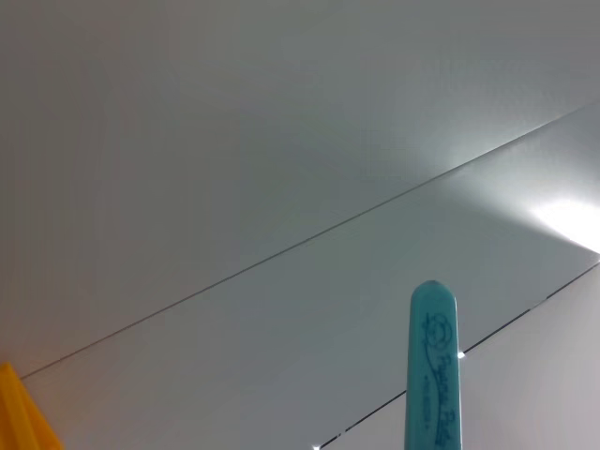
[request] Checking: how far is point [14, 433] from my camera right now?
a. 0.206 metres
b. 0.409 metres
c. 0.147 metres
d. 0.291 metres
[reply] b
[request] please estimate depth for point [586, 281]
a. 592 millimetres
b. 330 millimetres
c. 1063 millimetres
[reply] c
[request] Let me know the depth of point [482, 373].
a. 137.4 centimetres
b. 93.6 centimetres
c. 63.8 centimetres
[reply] b
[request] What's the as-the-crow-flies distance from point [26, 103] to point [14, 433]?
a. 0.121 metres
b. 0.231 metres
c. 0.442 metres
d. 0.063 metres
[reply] b
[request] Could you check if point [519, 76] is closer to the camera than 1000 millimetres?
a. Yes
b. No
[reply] a
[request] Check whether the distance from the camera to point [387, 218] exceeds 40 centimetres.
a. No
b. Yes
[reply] b
